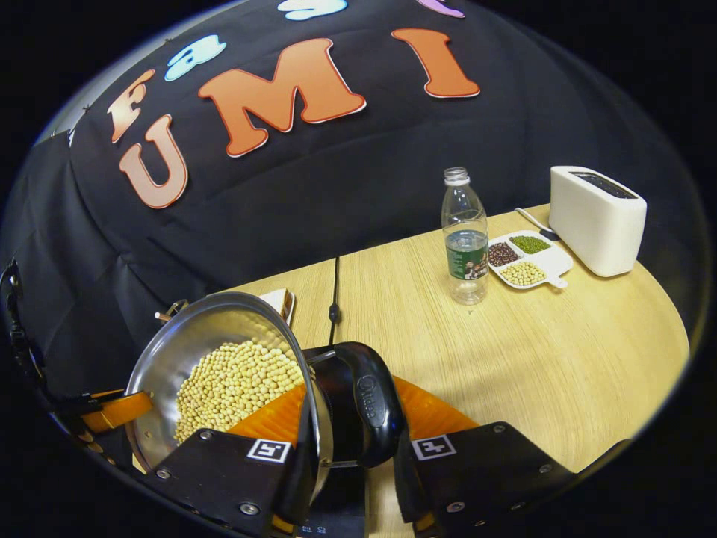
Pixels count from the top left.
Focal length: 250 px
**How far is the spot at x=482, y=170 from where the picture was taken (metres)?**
~0.547 m.

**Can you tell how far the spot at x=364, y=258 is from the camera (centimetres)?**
~58.6 cm.

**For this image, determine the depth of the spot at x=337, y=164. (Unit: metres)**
~0.534 m.

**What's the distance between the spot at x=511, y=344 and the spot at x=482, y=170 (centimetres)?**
~52.2 cm.

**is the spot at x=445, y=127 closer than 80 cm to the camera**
Yes.

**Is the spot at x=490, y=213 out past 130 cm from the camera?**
No.

